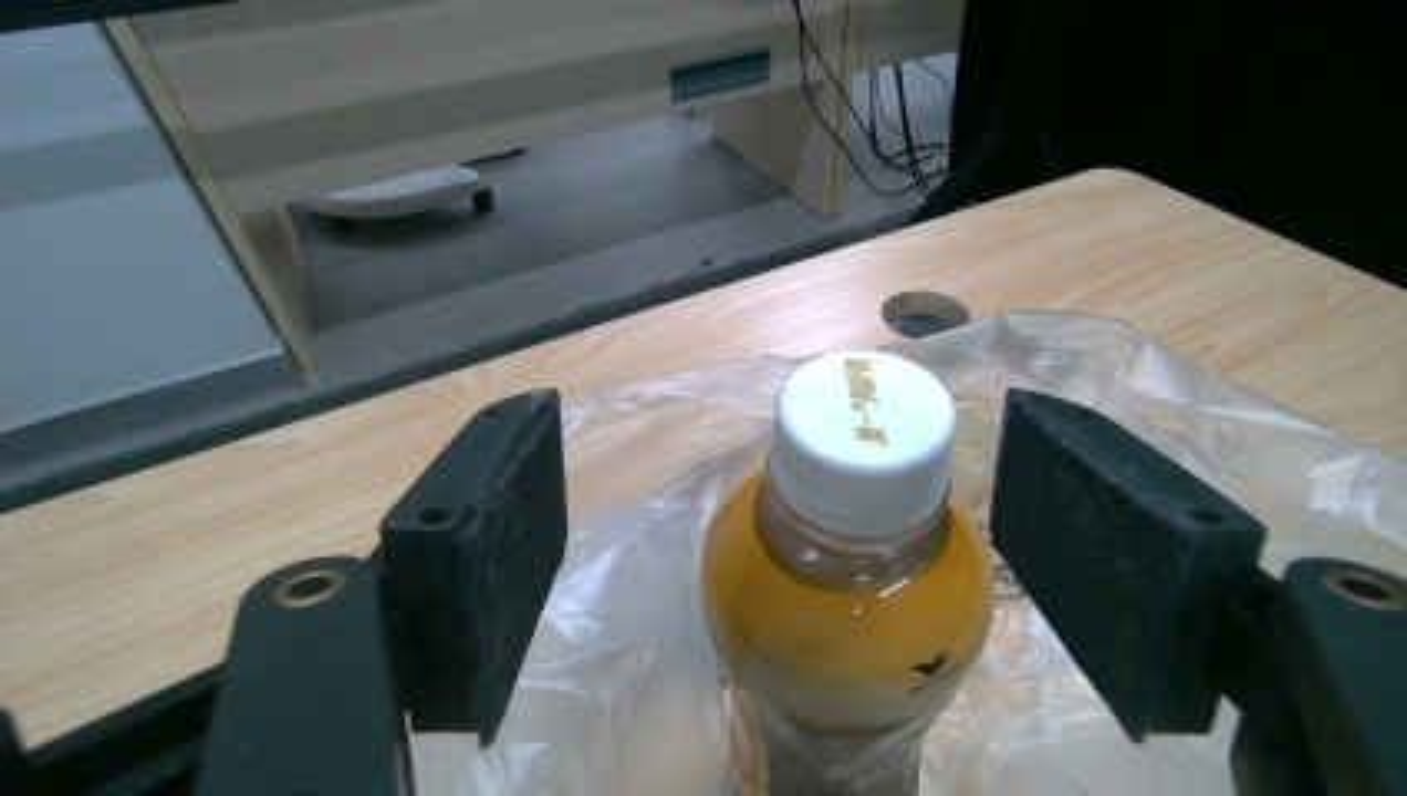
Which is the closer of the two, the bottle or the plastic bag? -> bottle
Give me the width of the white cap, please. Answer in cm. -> 2.8
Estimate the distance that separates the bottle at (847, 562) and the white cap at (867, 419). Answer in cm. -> 2.6
